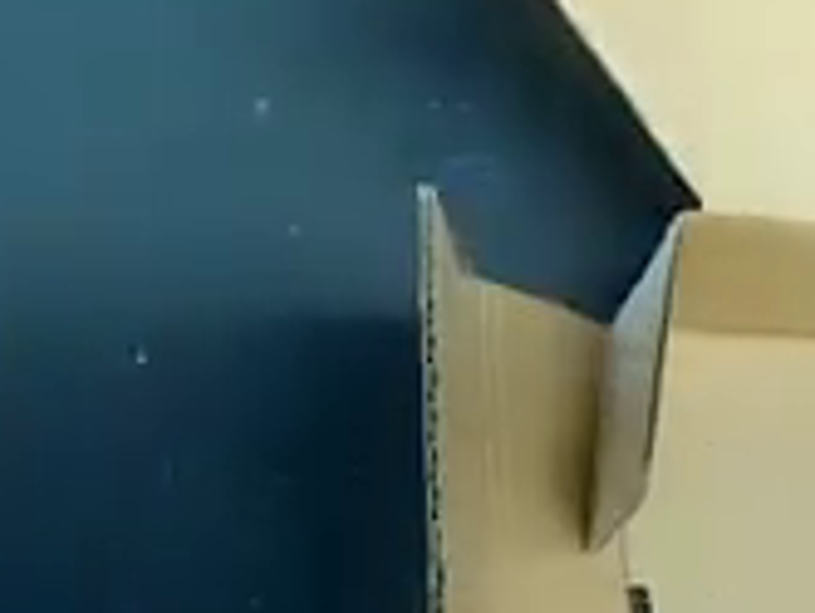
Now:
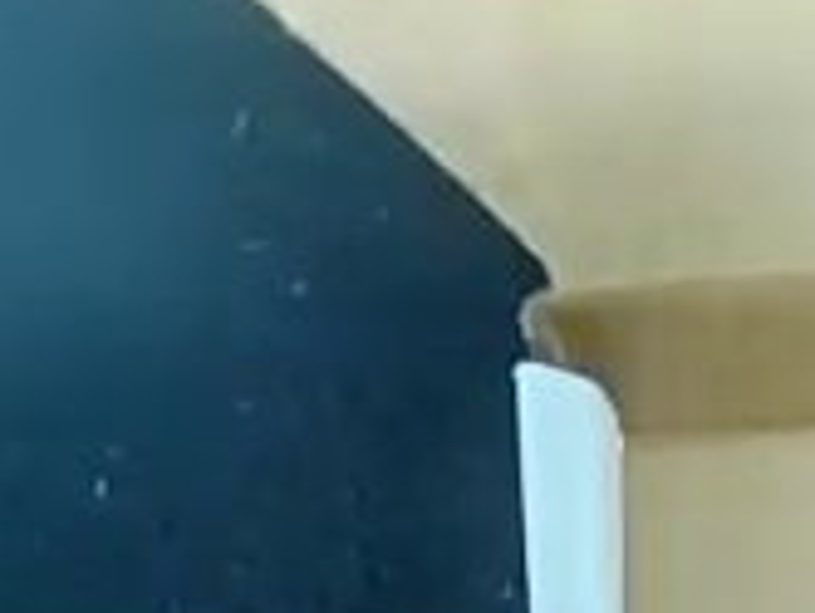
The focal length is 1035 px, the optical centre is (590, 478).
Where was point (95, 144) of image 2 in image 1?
[106, 90]
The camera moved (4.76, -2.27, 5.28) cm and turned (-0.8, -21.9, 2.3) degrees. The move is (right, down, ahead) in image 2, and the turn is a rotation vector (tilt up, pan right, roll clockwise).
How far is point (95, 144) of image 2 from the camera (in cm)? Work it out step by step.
Match in image 1: (106, 90)
Lens distortion: too large to triangulate
Depth by eye ≈ 13.0 cm
